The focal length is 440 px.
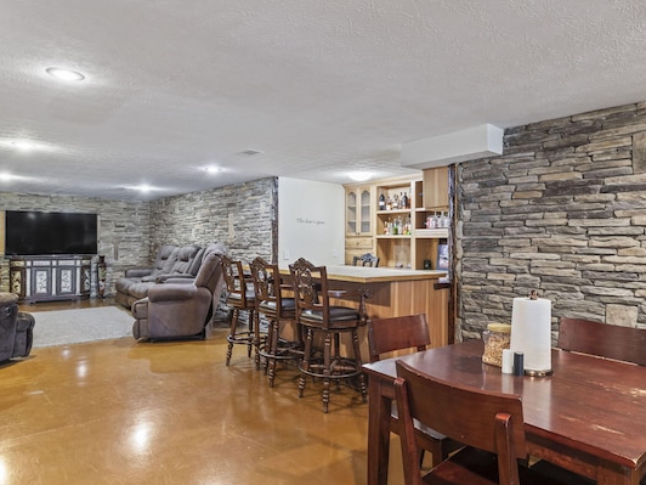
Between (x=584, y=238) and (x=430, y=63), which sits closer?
(x=430, y=63)

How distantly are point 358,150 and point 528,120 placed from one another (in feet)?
5.33

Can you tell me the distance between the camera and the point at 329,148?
438 cm

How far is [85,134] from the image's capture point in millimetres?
3825

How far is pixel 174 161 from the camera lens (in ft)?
16.5

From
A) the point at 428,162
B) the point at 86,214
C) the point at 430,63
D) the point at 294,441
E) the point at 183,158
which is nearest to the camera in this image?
the point at 430,63

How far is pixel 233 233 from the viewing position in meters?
6.86

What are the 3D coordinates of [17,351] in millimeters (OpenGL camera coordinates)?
(-3135, -1122, -4624)

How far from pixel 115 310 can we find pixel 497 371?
7311mm

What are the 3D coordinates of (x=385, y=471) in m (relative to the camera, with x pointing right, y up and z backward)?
(0.25, -0.89, -1.73)

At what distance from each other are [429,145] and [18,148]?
400 centimetres

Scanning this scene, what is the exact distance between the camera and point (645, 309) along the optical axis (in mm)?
2824

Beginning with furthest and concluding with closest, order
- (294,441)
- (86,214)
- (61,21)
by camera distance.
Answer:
(86,214)
(294,441)
(61,21)

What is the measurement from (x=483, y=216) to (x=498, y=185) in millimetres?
289

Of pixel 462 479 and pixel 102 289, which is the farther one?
pixel 102 289

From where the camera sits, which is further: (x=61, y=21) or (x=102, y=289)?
(x=102, y=289)

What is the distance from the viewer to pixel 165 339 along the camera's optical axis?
5.68 meters

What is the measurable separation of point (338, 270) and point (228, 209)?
337 cm

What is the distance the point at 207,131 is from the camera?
3732mm

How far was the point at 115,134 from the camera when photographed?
383 cm

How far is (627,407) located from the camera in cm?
137

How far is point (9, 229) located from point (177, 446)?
7739 millimetres

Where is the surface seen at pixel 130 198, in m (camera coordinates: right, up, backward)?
(-3.97, 0.90, -9.21)
